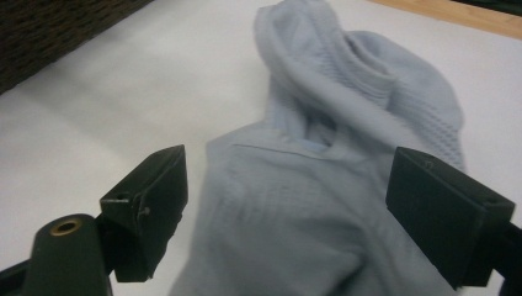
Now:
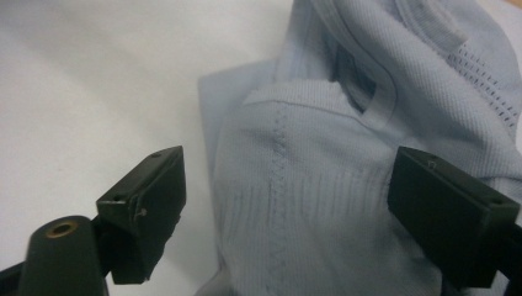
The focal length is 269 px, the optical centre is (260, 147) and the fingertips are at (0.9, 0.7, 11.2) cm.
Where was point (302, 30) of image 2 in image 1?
[279, 96]
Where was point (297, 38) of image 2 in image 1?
[276, 102]
